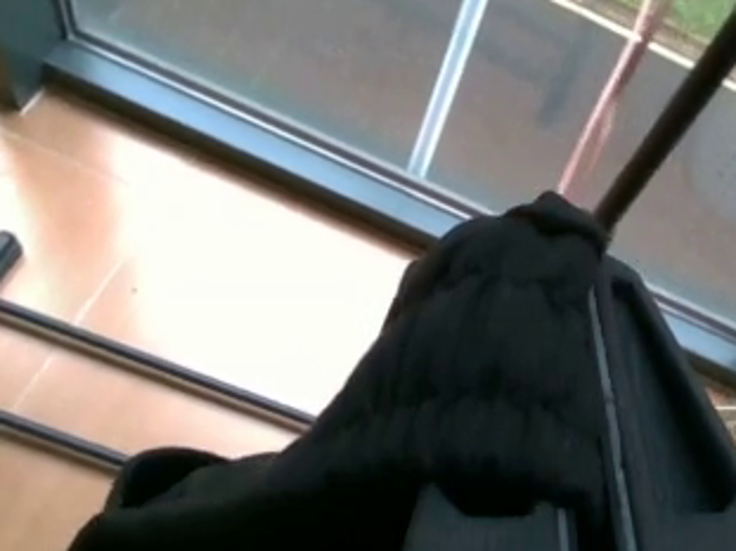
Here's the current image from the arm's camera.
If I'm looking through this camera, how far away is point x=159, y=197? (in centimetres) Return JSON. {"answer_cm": 150.4}
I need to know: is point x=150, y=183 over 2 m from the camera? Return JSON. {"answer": false}
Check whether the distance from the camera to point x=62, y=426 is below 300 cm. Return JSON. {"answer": true}
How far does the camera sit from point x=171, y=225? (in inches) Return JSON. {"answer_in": 58.2}
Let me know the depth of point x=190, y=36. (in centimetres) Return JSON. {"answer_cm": 148.5}
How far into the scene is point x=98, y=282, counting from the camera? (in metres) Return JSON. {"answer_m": 1.396}
